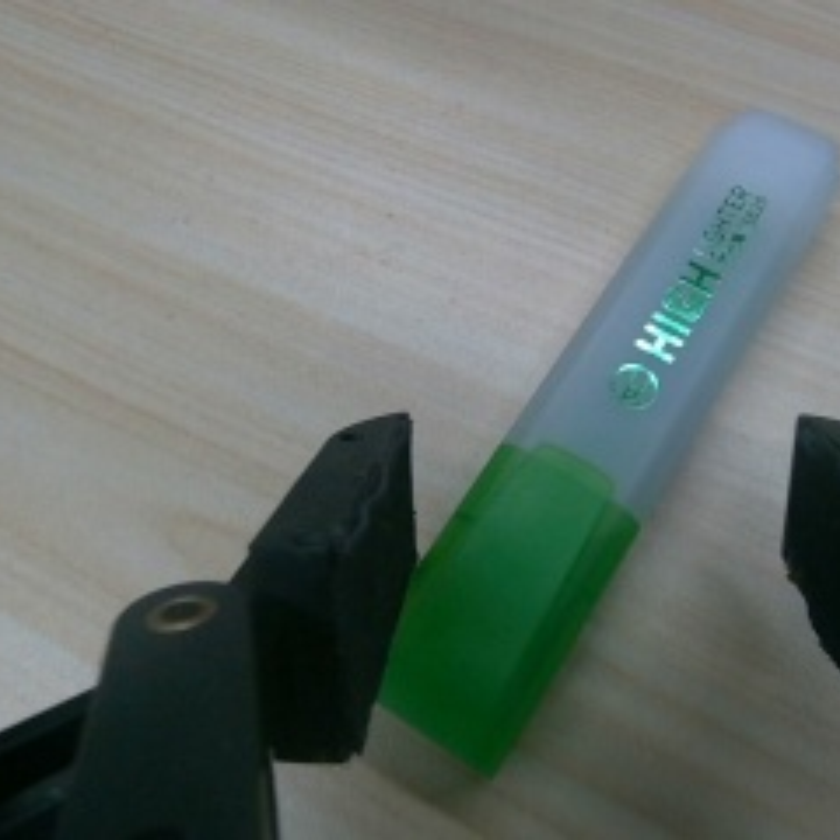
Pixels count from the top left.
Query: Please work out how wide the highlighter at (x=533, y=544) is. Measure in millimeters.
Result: 25 mm
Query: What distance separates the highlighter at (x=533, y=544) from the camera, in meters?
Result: 0.110 m
